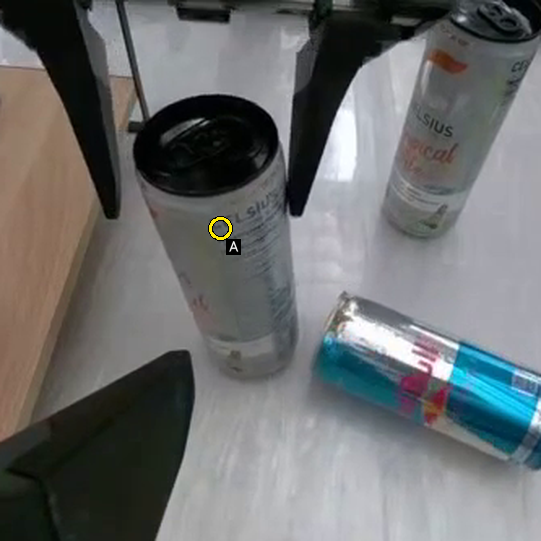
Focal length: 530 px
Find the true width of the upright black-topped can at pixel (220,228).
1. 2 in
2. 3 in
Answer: 1. 2 in
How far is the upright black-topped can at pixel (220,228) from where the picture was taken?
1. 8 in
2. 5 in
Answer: 1. 8 in
